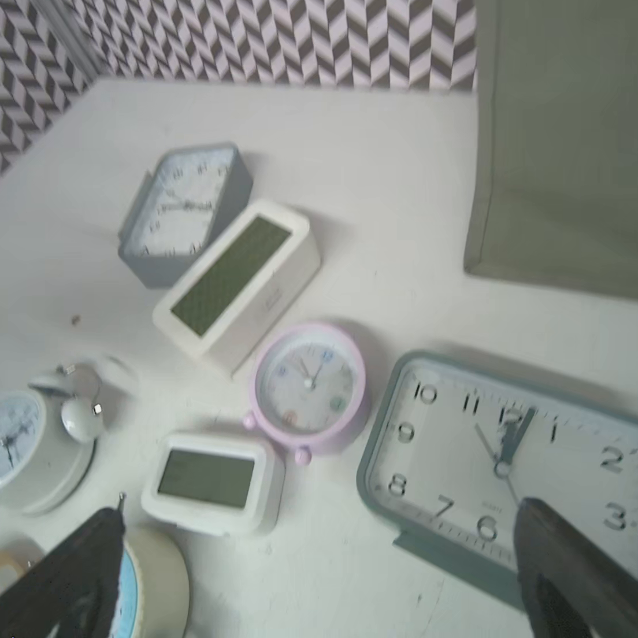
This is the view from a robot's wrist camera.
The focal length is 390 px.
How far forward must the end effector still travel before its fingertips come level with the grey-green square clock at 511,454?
Around 10.5 cm

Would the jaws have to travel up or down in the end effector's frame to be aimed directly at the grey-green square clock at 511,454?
Down

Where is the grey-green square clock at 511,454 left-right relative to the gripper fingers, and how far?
12.6 cm right

